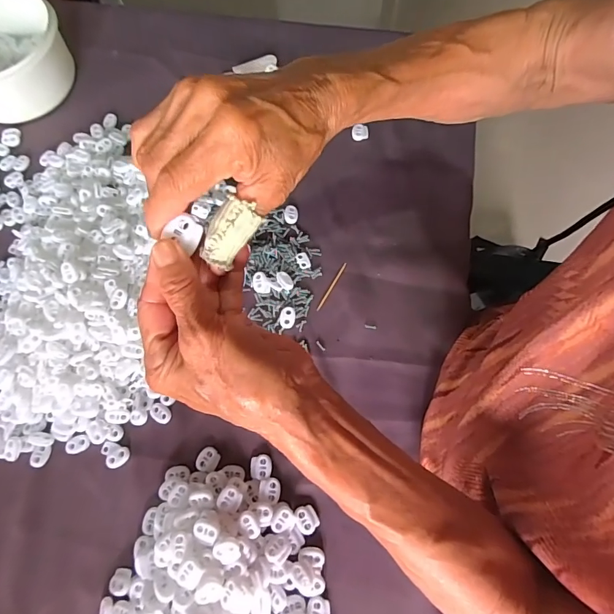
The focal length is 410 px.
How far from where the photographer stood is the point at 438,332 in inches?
16.71

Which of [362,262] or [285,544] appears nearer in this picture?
[285,544]

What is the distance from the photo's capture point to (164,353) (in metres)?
0.210

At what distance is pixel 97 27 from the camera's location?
0.536 m

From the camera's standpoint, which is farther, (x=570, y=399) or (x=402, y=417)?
(x=402, y=417)

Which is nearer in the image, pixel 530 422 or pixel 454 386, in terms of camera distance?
pixel 530 422

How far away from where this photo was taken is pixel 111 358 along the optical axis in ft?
1.276

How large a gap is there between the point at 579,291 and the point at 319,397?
0.642 feet

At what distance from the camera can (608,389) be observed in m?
0.251

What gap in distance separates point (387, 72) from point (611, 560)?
0.281 metres

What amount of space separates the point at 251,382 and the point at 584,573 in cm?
19.1

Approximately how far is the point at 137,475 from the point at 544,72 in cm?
47.0

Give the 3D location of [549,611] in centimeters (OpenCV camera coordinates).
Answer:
(13.0, 16.4, 23.1)

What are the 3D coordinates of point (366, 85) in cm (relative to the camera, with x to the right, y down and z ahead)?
(3.3, -12.6, 23.1)

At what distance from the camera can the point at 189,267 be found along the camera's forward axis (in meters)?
0.208

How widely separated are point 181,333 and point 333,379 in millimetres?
239

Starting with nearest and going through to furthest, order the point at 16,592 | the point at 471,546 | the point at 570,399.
1. the point at 471,546
2. the point at 570,399
3. the point at 16,592

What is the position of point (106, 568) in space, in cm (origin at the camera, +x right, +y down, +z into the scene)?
(-17.6, 22.8, 35.4)

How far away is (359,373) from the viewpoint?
412 millimetres

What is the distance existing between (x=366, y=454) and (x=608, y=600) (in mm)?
121

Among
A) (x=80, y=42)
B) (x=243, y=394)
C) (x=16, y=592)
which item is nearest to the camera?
(x=243, y=394)

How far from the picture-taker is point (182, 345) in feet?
0.643

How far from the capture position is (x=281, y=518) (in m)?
0.359
